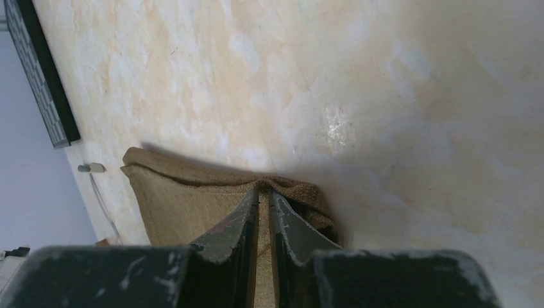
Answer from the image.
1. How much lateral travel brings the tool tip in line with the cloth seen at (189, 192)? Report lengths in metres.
Left by 0.062 m.
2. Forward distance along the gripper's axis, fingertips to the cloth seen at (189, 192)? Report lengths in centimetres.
4.0 cm.
